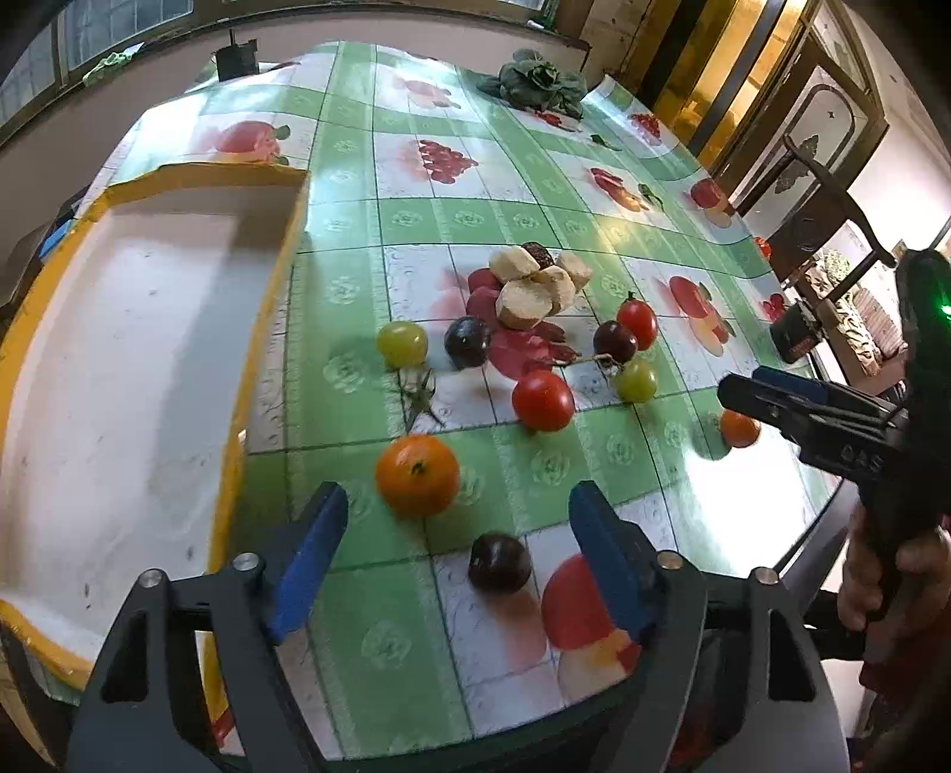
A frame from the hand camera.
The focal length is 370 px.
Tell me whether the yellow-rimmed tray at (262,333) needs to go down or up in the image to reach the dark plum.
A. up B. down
B
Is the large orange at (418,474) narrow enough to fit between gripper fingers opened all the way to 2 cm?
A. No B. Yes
A
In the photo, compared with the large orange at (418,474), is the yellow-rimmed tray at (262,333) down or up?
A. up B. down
A
